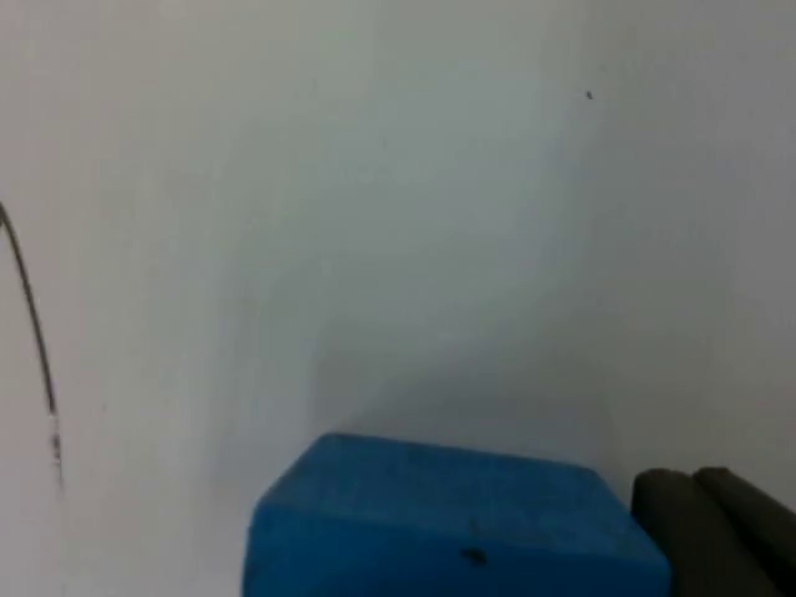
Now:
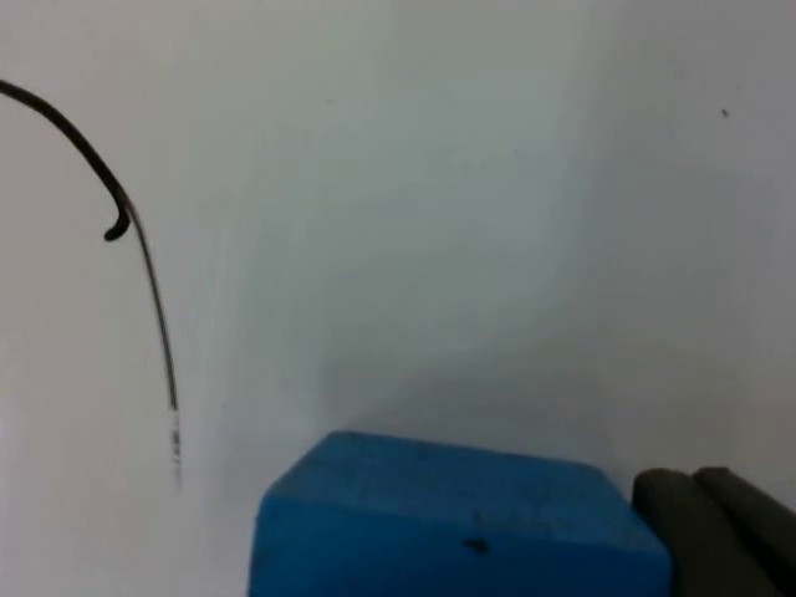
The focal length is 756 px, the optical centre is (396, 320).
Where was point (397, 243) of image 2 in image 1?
[276, 238]
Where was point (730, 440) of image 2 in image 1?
[609, 426]
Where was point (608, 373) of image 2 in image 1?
[488, 363]
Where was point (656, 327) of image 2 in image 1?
[533, 316]
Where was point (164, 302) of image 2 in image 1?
[44, 305]
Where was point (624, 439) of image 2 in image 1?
[506, 428]
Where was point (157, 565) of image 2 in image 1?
[47, 569]
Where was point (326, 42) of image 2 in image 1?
[198, 37]
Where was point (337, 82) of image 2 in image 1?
[210, 77]
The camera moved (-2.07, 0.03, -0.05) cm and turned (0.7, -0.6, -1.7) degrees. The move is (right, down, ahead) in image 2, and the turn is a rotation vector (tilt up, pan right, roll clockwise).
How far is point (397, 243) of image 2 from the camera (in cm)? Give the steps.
In image 1: (276, 238)
Lens distortion: small
Without the rotation = (276, 238) rotated by (-0.7, 0.6, 1.7) degrees = (287, 244)
Parallax in x = 287 - 397 = -110 px
Pixels from centre = 287 - 396 = -109 px
Depth = (focal length · move right - pixels from centre · move ahead) / parallax = (756 · (-2.07) - (-109) · (-0.05)) / (-110) = (-1564.92 - 5.45) / (-110) = -1570.37 / (-110) = 14.3 cm
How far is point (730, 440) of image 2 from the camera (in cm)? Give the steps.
In image 1: (609, 426)
Lens distortion: small
Without the rotation = (609, 426) rotated by (-0.7, 0.6, 1.7) degrees = (615, 442)
Parallax in x = 615 - 730 = -115 px
Pixels from centre = 615 - 396 = 219 px
Depth = (focal length · move right - pixels from centre · move ahead) / parallax = (756 · (-2.07) - 219 · (-0.05)) / (-115) = (-1564.92 - (-10.95)) / (-115) = -1553.97 / (-115) = 13.5 cm
